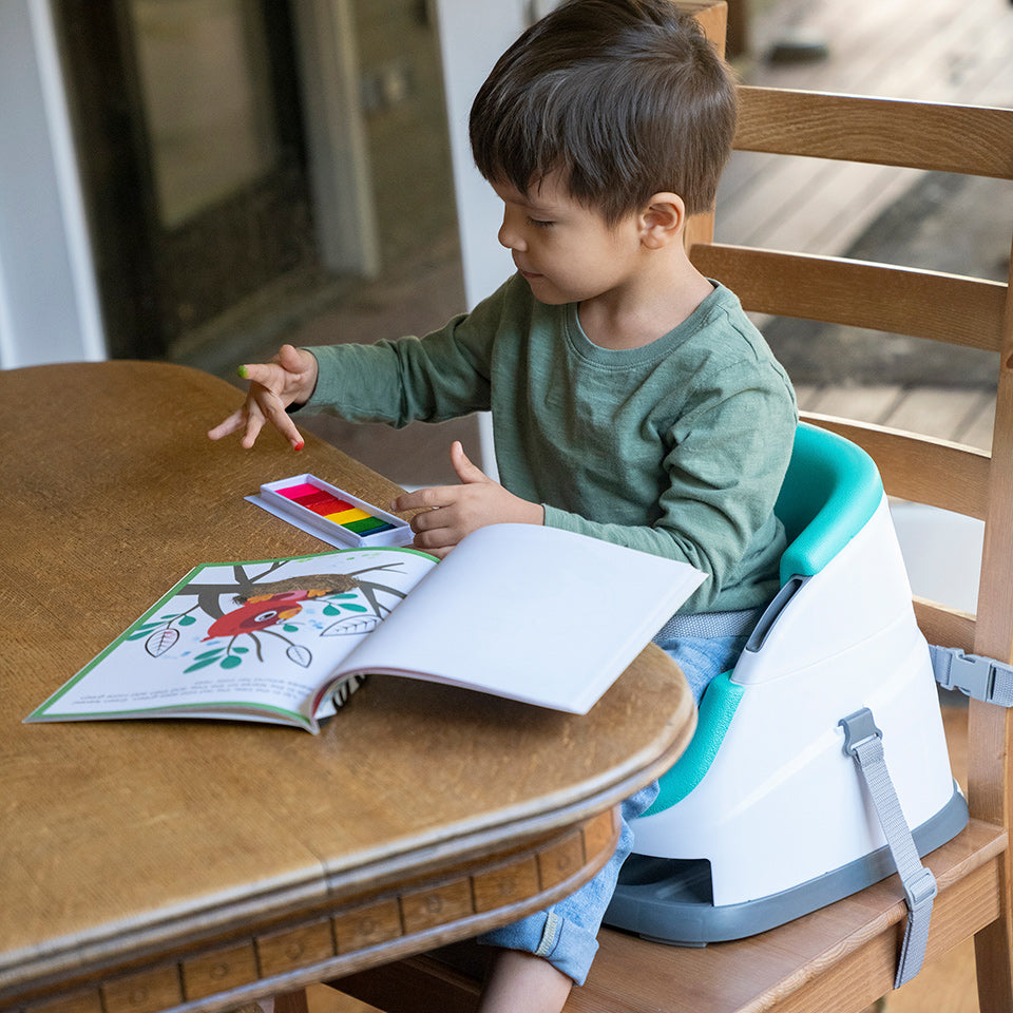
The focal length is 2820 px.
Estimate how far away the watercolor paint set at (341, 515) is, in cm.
177.7
